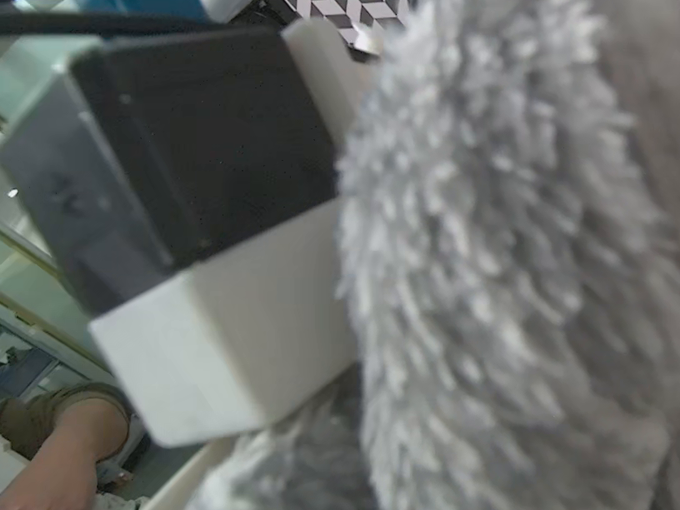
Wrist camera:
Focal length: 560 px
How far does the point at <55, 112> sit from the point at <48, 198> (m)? 0.012
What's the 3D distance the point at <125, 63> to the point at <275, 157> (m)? 0.019
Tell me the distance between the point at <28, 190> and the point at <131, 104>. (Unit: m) 0.021
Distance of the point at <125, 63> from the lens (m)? 0.068
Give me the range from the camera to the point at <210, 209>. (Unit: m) 0.070
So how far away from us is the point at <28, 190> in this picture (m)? 0.081
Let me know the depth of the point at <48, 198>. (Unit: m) 0.078
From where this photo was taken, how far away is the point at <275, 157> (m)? 0.076
